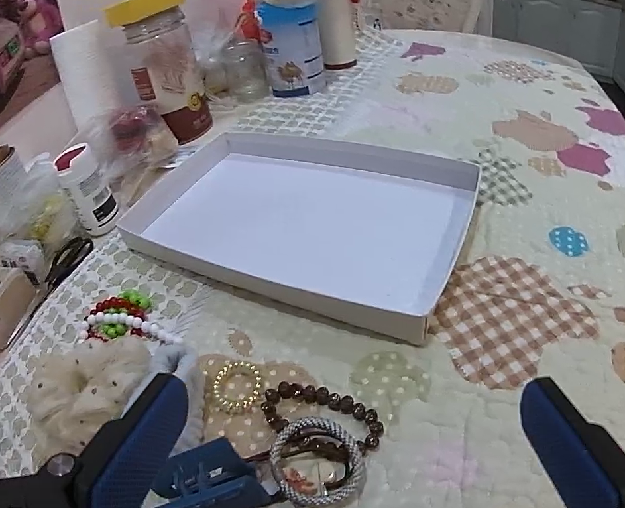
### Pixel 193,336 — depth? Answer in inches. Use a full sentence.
The distance between the lens and pixel 193,336 is 12.7 inches.

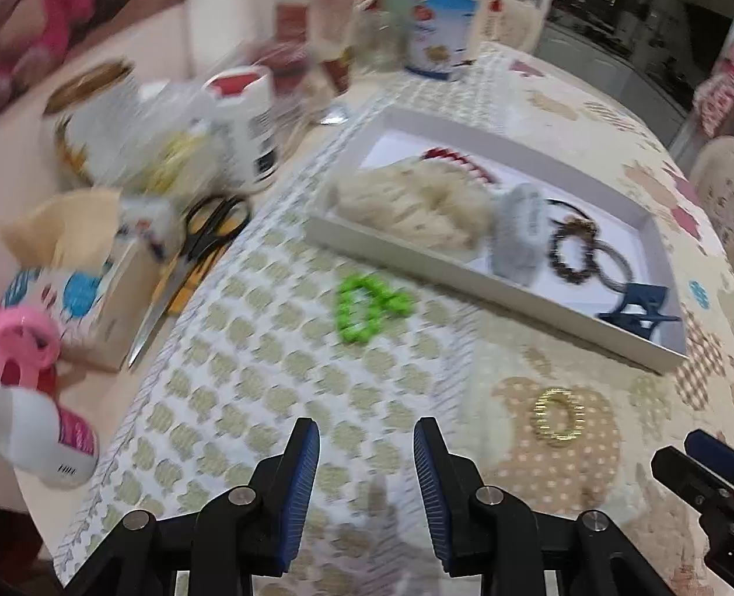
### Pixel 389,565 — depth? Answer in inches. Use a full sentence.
The distance between the lens and pixel 389,565 is 6.0 inches.

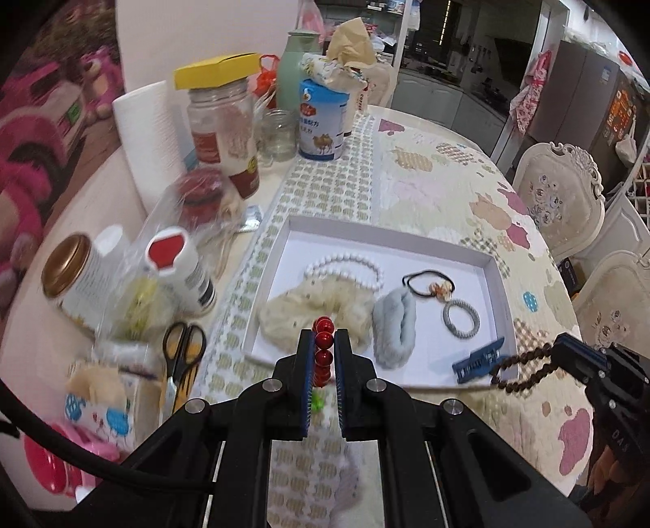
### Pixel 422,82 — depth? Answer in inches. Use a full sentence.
The distance between the lens and pixel 422,82 is 88.8 inches.

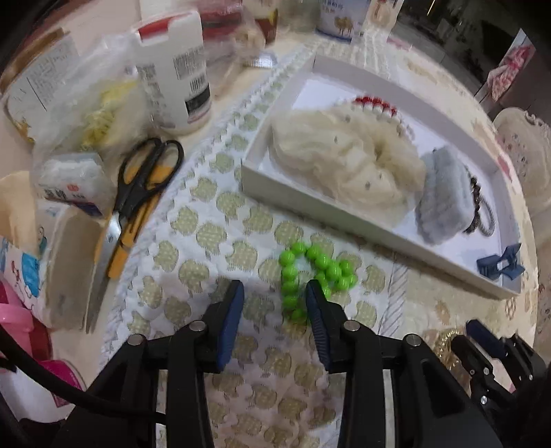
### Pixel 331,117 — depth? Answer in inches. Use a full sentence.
The distance between the lens and pixel 331,117 is 5.5 inches.

